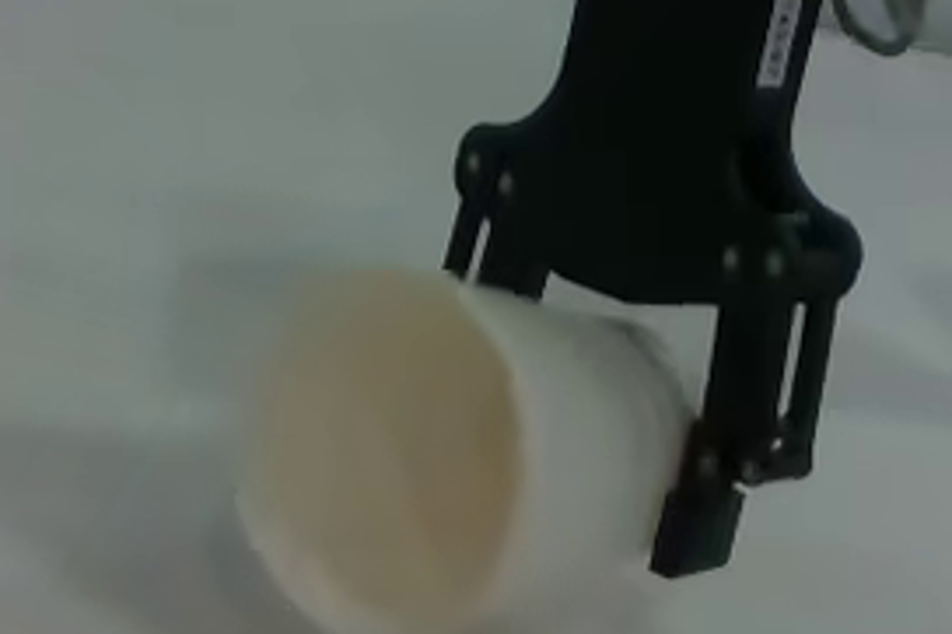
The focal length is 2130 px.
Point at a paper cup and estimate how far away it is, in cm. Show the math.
Location: (460, 450)
Opposite edges: (249, 420), (652, 524)
Size in the image = √((652 − 249)² + (524 − 420)²) = 416 px
Real size ≈ 8.3 cm
Depth = focal length × real size / size in the image = 2130 × 8.3 / 416 = 42.5 cm
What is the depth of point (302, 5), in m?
0.84
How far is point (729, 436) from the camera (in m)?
0.42
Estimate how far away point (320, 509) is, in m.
0.41
